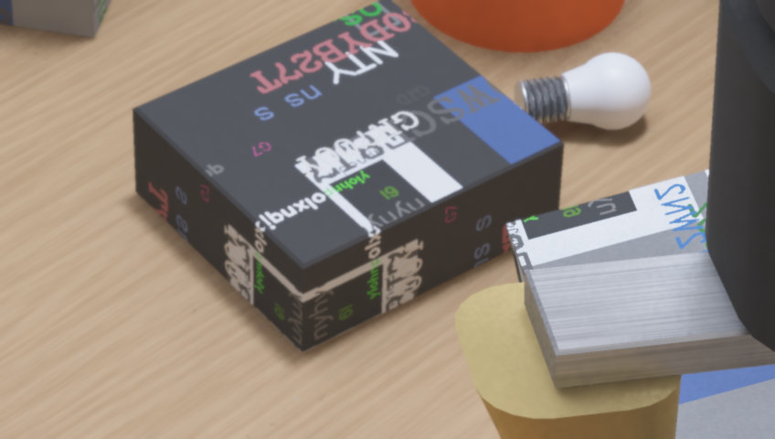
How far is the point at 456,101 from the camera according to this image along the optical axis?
778mm

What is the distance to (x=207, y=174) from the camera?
0.756 metres

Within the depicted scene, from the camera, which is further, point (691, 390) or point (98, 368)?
point (98, 368)

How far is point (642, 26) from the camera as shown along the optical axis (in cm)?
84.9

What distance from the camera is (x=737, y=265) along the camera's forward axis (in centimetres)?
39.2

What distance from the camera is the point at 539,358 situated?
15.69 inches

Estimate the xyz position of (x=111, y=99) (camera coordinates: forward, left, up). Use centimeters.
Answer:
(82.1, 7.2, 3.1)

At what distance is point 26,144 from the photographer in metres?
0.806

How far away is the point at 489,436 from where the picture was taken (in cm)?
73.1

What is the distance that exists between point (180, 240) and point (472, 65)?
0.335 feet

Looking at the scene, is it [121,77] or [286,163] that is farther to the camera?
[121,77]

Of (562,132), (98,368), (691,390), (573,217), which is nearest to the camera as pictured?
(691,390)

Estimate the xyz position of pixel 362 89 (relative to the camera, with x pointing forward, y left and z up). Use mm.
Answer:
(781, 6, 32)

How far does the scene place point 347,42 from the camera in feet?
2.608

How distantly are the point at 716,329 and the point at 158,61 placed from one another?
454 mm

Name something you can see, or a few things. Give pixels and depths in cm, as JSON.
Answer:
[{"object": "box", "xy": [344, 170], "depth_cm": 75.8}]

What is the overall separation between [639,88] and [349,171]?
9.0cm

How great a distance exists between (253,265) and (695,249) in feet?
0.892
